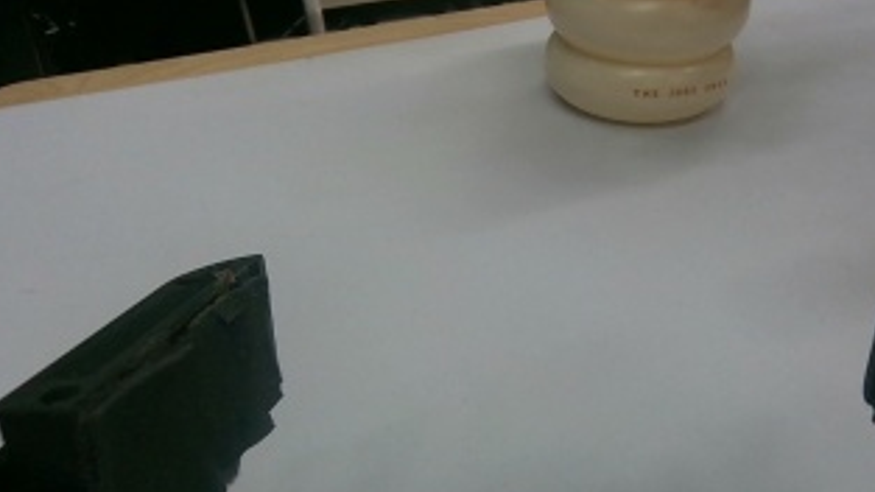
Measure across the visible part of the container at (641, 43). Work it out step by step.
Physical size ≈ 8.8 cm
Opposite edges: (554, 25), (742, 25)
Apparent size = 742 - 554 = 188 px
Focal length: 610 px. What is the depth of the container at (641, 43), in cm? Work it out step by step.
Distance = focal length * physical size / apparent size = 610 * 8.8 / 188 = 28.6 cm
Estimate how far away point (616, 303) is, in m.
0.216
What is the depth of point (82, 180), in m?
0.280
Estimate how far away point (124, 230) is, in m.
0.251
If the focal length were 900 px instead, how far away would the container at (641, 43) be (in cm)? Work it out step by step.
Distance = focal length * physical size / apparent size = 900 * 8.8 / 188 = 42.1 cm
